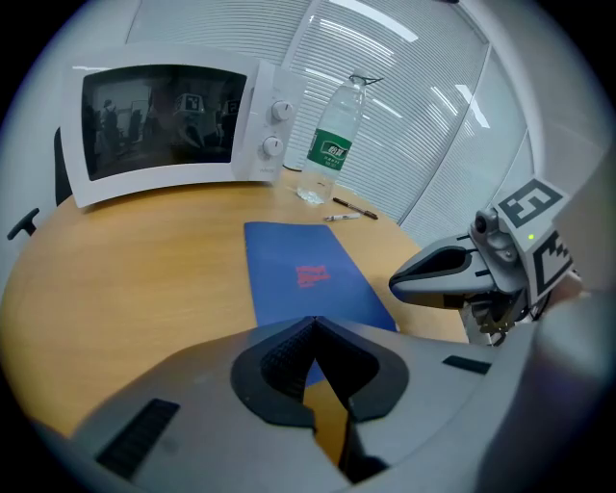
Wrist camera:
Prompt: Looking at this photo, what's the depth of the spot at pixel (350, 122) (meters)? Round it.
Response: Somewhere near 0.24 m.

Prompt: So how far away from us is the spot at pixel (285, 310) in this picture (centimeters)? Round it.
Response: Its depth is about 13 cm.

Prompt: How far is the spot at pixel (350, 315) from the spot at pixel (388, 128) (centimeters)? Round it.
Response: Somewhere around 94 cm.

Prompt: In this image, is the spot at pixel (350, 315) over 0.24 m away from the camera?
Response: no

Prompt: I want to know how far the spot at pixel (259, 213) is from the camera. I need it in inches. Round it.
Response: 10 in or so.

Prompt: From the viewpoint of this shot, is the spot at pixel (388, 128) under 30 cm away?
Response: no

